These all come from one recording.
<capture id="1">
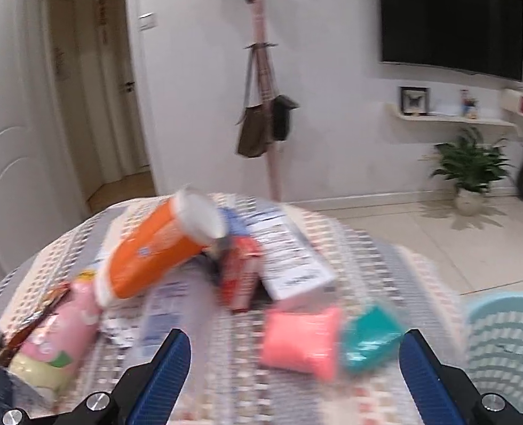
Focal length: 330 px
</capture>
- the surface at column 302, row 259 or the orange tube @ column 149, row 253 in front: The orange tube @ column 149, row 253.
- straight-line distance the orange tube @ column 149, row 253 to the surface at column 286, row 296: 11.1 cm.
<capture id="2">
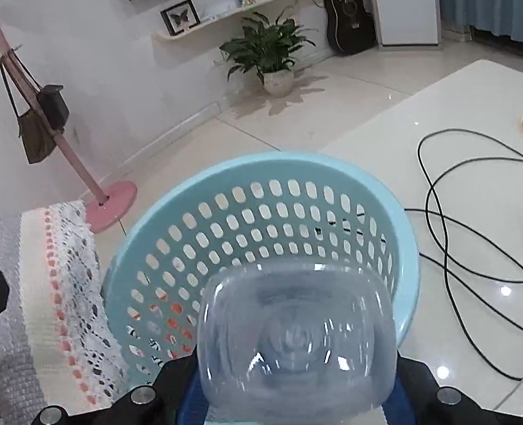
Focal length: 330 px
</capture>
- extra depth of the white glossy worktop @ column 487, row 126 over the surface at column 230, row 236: 26.7 cm.
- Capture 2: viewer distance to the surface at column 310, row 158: 30.8 cm.
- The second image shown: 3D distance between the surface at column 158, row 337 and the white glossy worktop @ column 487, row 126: 81.7 cm.
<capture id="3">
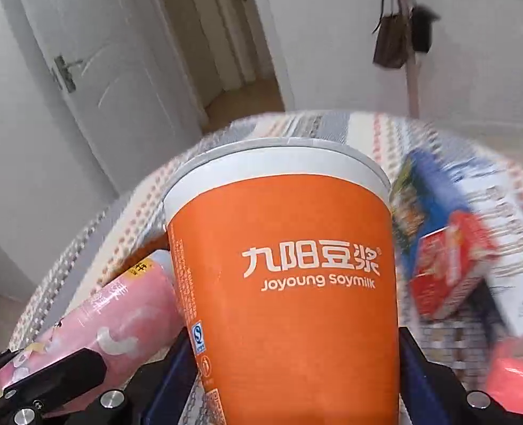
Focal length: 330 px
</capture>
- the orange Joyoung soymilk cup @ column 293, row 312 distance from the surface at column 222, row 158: 4.8 cm.
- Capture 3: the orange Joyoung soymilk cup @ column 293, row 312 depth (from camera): 8.0 cm.
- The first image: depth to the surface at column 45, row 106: 184.7 cm.
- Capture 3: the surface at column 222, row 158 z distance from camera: 9.5 cm.
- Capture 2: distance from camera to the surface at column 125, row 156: 179.5 cm.
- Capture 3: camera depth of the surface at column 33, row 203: 119.3 cm.
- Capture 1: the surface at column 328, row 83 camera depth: 169.1 cm.
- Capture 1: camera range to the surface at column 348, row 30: 155.5 cm.
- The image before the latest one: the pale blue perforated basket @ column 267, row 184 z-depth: 34.6 cm.
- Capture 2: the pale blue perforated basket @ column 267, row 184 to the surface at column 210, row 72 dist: 172.4 cm.
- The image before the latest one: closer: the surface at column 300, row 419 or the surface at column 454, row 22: The surface at column 300, row 419.
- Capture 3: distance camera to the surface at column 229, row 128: 42.7 cm.
